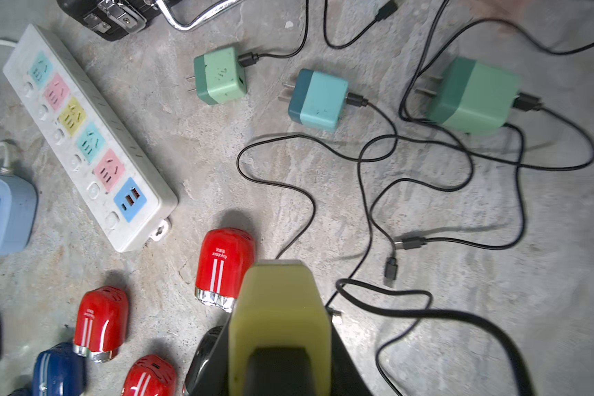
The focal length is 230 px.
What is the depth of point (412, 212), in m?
0.21
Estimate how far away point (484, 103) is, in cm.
17.3
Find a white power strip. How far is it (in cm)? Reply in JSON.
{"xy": [128, 196], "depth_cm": 24.8}
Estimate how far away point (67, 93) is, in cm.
27.5
